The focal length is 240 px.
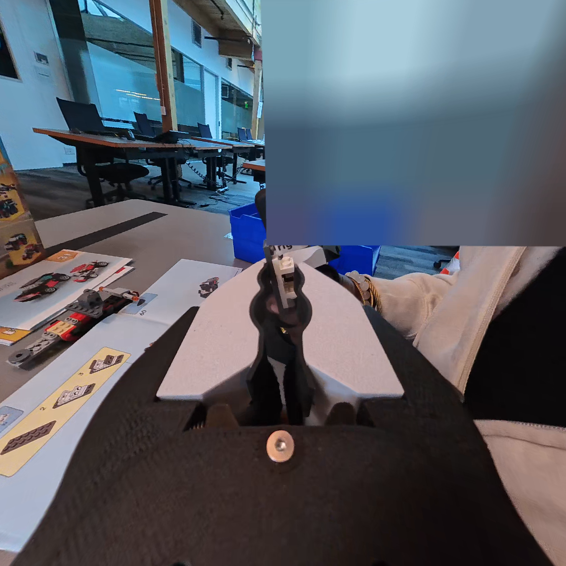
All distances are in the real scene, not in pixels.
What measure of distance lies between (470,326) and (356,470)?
17.3cm

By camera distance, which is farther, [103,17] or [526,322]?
[103,17]

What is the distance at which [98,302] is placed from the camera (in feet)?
0.97

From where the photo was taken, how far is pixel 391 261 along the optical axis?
8.087 ft

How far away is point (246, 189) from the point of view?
14.982 feet

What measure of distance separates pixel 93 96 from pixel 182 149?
3159mm

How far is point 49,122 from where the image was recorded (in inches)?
155.41

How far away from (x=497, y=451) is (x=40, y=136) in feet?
19.87

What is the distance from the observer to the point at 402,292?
0.27 meters

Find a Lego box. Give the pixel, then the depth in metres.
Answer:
(15, 229), 0.356 metres

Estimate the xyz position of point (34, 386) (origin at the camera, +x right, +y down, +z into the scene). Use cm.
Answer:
(-23.3, 9.7, 22.2)

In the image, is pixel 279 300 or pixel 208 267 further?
pixel 208 267

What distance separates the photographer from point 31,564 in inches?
1.52

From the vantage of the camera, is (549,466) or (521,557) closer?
(521,557)

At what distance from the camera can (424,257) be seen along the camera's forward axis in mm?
2651

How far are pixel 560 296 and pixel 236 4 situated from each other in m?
7.30

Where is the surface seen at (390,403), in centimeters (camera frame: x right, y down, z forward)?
(2.8, 3.1, 6.1)

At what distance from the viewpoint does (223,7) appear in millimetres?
4811
